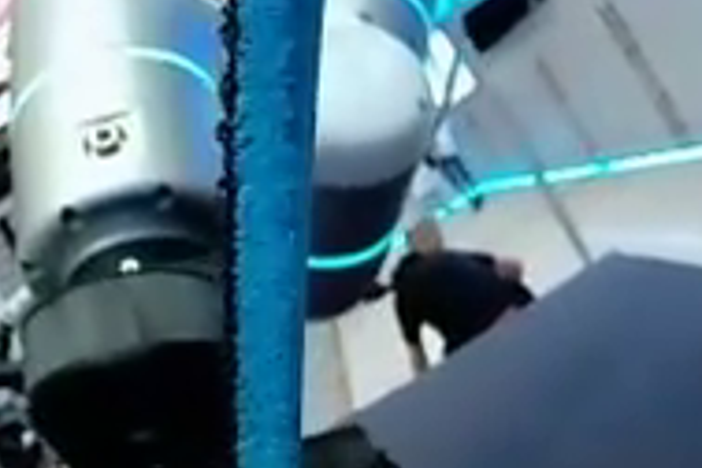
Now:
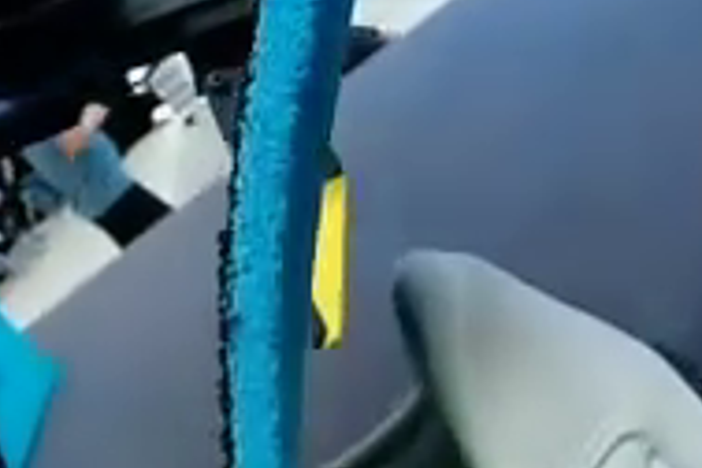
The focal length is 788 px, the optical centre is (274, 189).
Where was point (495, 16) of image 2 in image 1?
[603, 314]
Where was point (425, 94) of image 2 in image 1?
[526, 394]
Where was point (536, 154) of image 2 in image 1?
out of view
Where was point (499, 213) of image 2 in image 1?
out of view
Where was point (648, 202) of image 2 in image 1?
out of view
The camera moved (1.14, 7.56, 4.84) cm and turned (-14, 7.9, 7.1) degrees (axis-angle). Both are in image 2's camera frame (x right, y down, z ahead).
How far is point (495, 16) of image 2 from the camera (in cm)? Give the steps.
Match in image 1: (603, 314)
Lens distortion: too large to triangulate
Depth ≈ 75.2 cm
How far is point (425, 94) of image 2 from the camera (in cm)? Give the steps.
Match in image 1: (526, 394)
Lens distortion: too large to triangulate
Depth ≈ 67.7 cm
